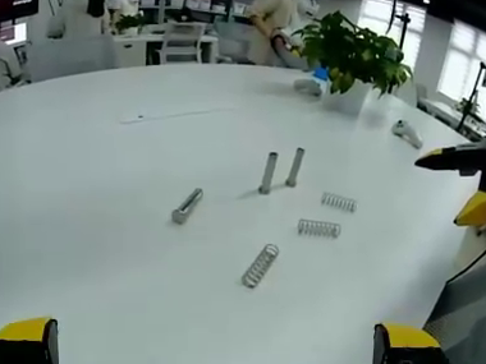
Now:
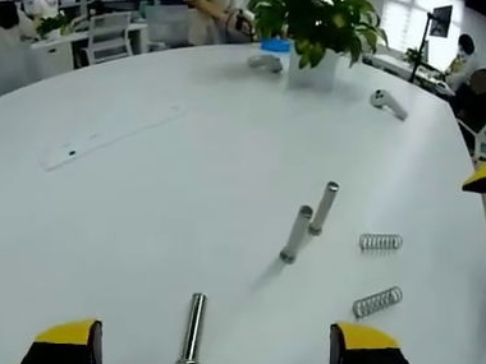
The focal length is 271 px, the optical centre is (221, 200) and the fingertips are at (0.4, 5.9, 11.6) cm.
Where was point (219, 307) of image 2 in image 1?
[208, 200]
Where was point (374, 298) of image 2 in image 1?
[318, 223]
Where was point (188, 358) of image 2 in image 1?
[183, 211]
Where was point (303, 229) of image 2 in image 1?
[272, 168]
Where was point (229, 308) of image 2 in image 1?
[214, 202]
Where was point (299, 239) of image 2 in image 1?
[271, 179]
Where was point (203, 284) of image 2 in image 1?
[204, 186]
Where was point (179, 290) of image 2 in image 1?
[187, 187]
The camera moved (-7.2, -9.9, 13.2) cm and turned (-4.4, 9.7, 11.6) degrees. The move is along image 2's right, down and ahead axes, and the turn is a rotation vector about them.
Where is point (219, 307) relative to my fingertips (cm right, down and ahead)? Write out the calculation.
In image 1: (208, 200)
Lens distortion: small
Without the rotation = (208, 200) rotated by (4.4, -9.7, -11.6) degrees = (160, 186)
Shift in y = 186 - 307 = -121 px
Pixels from centre = 186 - 200 = -14 px
Depth = (focal length × move down - pixels from centre × move ahead) / shift = (271 × (-9.9) - (-14) × 13.2) / (-121) = (-2682.9 - (-184.8)) / (-121) = -2498.1 / (-121) = 20.6 cm
Right of the camera ≈ -0.2 cm
Down from the camera ≈ 8.6 cm
Offset = (right, down, depth) - fingertips = (-0.2, 8.6, 20.6) - (0.4, 5.9, 11.6) = (-0.6, 2.7, 9.0) cm
Between the fingers? no
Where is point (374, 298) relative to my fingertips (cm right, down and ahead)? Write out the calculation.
In image 1: (318, 223)
Lens distortion: too large to triangulate
Depth by eye ≈ 20.2 cm
Right of the camera ≈ 13.6 cm
Down from the camera ≈ 8.7 cm
Offset = (right, down, depth) - fingertips = (13.6, 8.7, 20.2) - (0.4, 5.9, 11.6) = (13.2, 2.8, 8.6) cm
Between the fingers? no
